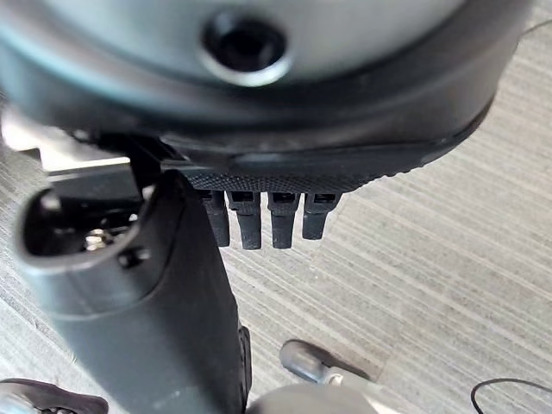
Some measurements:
**Can you measure pixel (235, 370) to pixel (333, 301) in millimeters? A rough figure will do.**
533

**camera-to-pixel (357, 268) minus camera-to-pixel (235, 370) in millimeters? A rough figure will do.**
499

**Camera distance of pixel (224, 179) in millimeters? A rough figure will do.**
78

